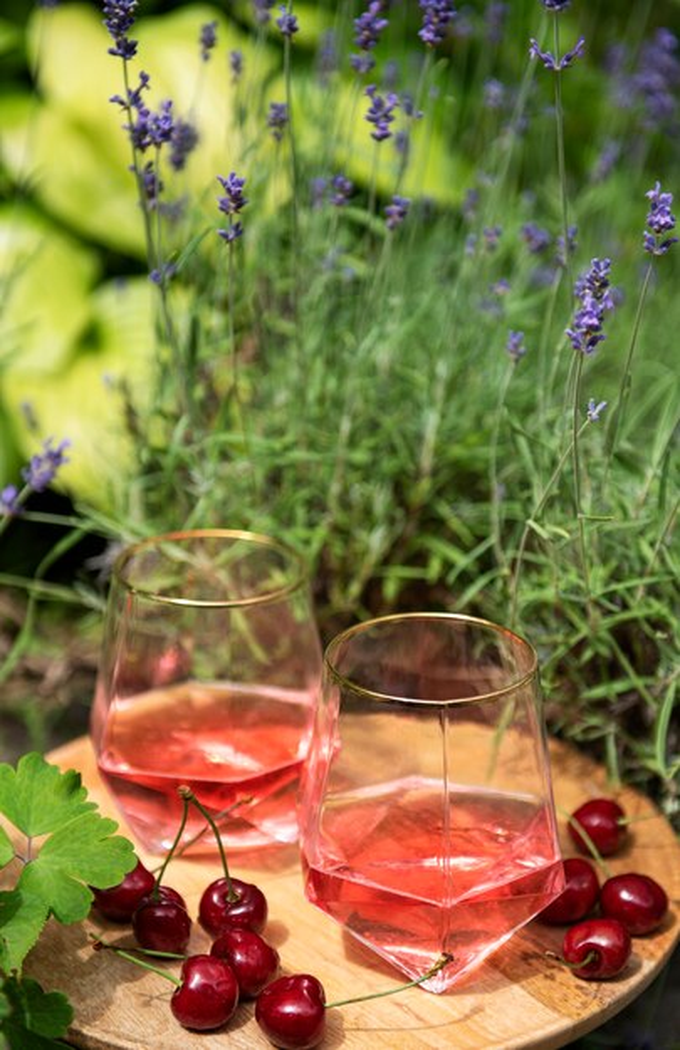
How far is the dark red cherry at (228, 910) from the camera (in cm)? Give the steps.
Opposite edges: (198, 906), (267, 906)
Physical span ≈ 2.5 cm
Span in the image = 267 - 198 = 69 px
Focal length ≈ 2510 px
Distance = focal length × physical span / span in the image = 2510 × 2.5 / 69 = 90.9 cm
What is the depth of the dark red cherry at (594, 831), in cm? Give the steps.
Opposite edges: (567, 827), (627, 827)
Physical span ≈ 2.3 cm
Span in the image = 627 - 567 = 60 px
Distance = focal length × physical span / span in the image = 2510 × 2.3 / 60 = 96.2 cm
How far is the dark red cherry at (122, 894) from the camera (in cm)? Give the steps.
Opposite edges: (97, 914), (153, 875)
Physical span ≈ 2.5 cm
Span in the image = √((153 - 97)² + (914 - 875)²) = 68 px
Distance = focal length × physical span / span in the image = 2510 × 2.5 / 68 = 92.3 cm
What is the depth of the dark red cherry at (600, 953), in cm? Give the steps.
Opposite edges: (561, 949), (631, 949)
Physical span ≈ 2.5 cm
Span in the image = 631 - 561 = 70 px
Distance = focal length × physical span / span in the image = 2510 × 2.5 / 70 = 89.6 cm
